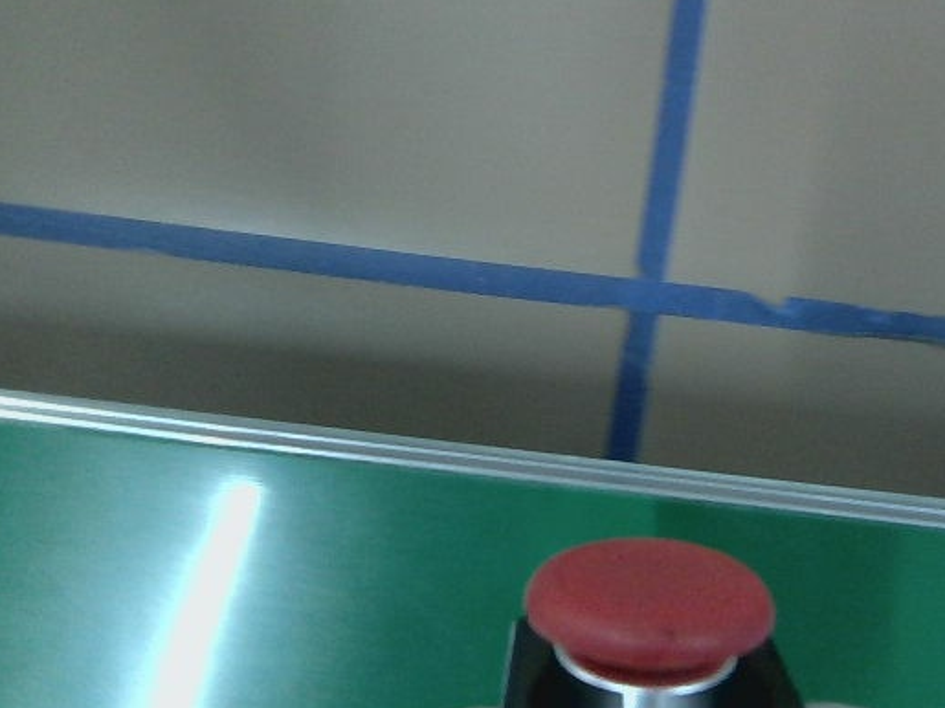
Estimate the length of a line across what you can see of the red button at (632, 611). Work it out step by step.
Real size ≈ 4.0 cm
Edges: (525, 611), (773, 611)
Size in the image = 773 - 525 = 248 px
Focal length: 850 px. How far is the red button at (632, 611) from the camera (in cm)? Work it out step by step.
Depth = focal length · real size / size in the image = 850 · 4.0 / 248 = 13.7 cm
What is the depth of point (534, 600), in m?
0.141
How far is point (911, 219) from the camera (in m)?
0.256
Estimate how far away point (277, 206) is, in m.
0.263
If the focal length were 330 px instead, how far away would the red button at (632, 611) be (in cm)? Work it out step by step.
Depth = focal length · real size / size in the image = 330 · 4.0 / 248 = 5.3 cm
